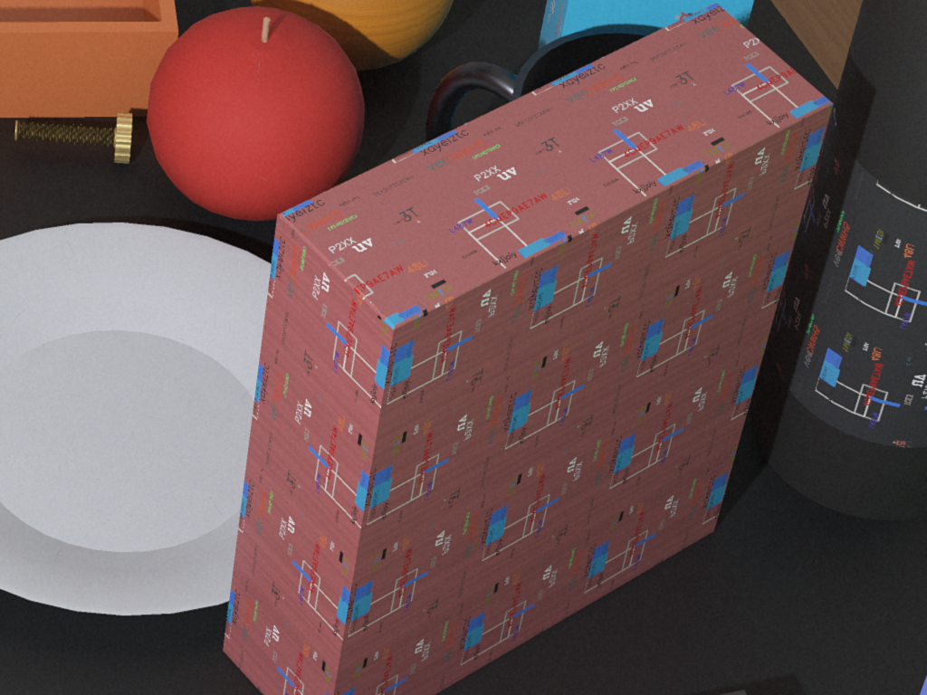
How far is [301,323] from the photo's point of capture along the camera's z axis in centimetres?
106.2

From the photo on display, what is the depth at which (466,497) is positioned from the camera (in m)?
1.118

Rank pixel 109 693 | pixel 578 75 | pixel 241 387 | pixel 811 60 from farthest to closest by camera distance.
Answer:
1. pixel 811 60
2. pixel 241 387
3. pixel 109 693
4. pixel 578 75

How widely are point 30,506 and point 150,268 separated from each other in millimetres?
115

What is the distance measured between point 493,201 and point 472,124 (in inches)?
1.30

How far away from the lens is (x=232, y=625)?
1.185 metres

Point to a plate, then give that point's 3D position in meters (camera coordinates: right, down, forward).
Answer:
[125, 414], at (-0.120, 0.024, 1.260)

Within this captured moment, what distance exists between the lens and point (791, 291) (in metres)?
1.244

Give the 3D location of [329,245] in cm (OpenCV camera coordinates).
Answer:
(-3.9, -3.0, 103.8)

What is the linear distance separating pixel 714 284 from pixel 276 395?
149 millimetres

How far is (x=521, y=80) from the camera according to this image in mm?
1247

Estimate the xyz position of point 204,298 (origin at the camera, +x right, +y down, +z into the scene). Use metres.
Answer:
(-0.095, -0.018, 1.293)

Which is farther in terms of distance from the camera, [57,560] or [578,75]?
[57,560]

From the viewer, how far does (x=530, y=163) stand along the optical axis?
107.3 cm

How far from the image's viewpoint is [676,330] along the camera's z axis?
1.140 meters

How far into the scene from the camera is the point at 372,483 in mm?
1072

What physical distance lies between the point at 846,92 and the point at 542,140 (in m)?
0.142

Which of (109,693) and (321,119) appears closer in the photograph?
(109,693)
